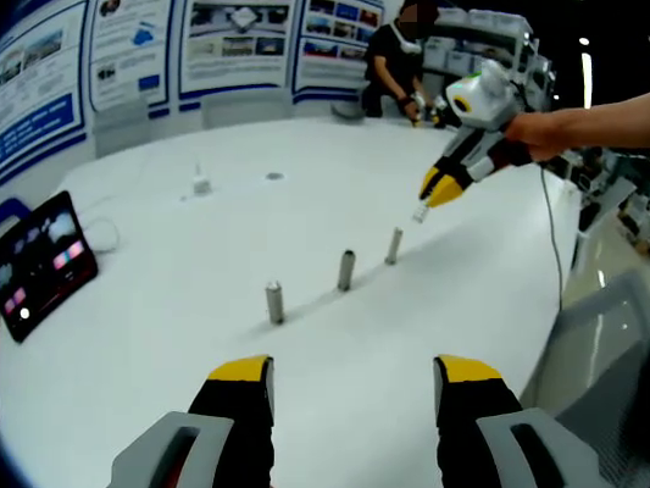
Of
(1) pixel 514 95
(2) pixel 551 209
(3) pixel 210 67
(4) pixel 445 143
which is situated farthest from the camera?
(3) pixel 210 67

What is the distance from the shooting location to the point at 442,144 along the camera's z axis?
40.47 inches

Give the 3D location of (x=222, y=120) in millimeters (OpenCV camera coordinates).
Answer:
(-440, -511, 937)

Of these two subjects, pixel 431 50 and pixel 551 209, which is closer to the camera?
pixel 551 209

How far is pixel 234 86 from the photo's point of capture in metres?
1.749

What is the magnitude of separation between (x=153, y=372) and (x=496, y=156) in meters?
0.451

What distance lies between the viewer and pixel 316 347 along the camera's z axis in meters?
0.252

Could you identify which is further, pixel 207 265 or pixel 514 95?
pixel 207 265

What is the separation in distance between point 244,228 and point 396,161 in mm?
522

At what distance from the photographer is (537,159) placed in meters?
0.247

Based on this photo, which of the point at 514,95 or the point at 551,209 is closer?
the point at 514,95

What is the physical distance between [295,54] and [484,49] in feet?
8.788

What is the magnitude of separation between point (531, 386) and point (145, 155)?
43.08 inches

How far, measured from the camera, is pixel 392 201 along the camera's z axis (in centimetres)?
51.4

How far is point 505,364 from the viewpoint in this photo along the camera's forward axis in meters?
0.227

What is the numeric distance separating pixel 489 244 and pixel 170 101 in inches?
85.72

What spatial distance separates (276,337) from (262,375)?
0.586 feet

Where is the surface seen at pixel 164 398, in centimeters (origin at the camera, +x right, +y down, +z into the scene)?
(-15.9, 14.8, 18.1)

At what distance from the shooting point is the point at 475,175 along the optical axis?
257 millimetres

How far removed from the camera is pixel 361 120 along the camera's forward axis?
1095 millimetres

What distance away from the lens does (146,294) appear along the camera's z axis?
10.85 inches

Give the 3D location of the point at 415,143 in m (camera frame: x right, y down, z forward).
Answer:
(0.364, -0.414, 0.959)

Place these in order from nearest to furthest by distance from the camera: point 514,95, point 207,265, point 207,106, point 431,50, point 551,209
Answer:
point 514,95 < point 207,265 < point 551,209 < point 207,106 < point 431,50
